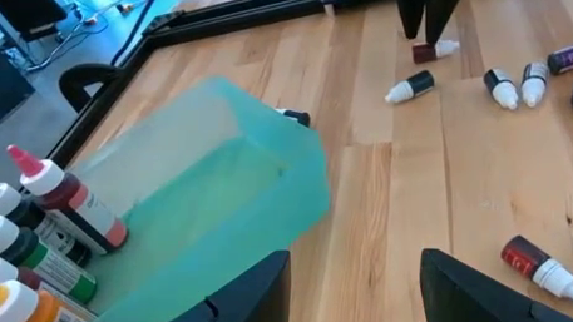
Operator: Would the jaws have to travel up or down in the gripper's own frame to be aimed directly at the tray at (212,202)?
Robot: Down
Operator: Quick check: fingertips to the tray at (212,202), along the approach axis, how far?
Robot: 0.259 m
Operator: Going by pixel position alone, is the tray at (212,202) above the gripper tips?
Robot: Yes
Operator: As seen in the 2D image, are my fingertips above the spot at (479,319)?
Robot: Yes
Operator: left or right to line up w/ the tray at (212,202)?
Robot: Left
